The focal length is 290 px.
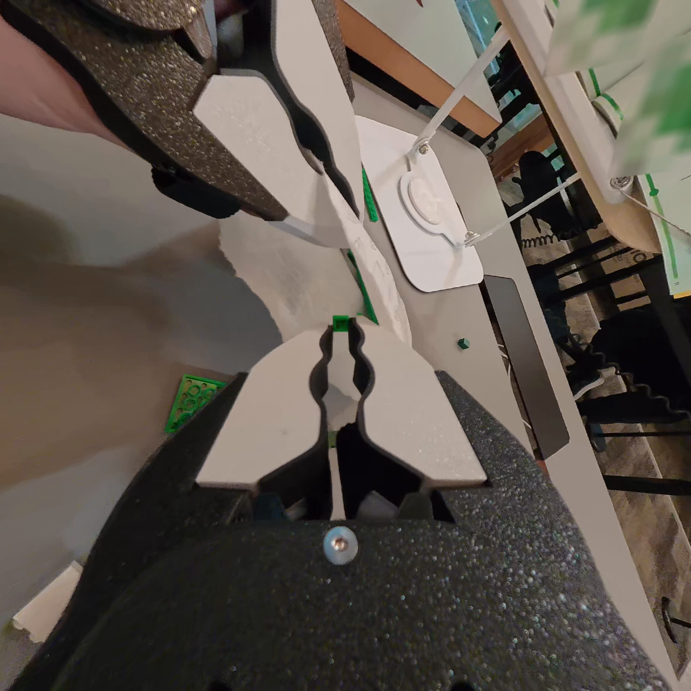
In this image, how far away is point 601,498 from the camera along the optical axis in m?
0.419

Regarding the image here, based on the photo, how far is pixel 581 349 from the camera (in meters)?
1.994

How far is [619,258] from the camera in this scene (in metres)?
2.975

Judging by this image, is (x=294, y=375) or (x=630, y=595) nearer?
(x=294, y=375)

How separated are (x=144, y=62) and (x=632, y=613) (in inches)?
26.19

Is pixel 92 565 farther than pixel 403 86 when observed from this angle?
No

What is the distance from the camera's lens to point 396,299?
15.4cm

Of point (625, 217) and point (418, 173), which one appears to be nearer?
point (625, 217)

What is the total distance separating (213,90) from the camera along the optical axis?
0.082 meters

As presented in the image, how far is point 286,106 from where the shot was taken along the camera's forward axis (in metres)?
0.105

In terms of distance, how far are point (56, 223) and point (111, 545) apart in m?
0.184

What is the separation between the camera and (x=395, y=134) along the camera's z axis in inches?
14.90

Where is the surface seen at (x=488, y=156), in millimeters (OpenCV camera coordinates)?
(1199, -1586, 2435)

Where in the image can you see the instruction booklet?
(636, 75)

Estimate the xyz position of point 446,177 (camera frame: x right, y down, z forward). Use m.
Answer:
(0.151, -0.250, 0.433)

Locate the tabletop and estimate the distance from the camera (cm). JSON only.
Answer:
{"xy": [93, 299], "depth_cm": 15.6}

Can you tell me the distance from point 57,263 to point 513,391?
45.4cm

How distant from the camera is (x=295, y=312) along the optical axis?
0.737ft

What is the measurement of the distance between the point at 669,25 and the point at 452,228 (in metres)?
0.217
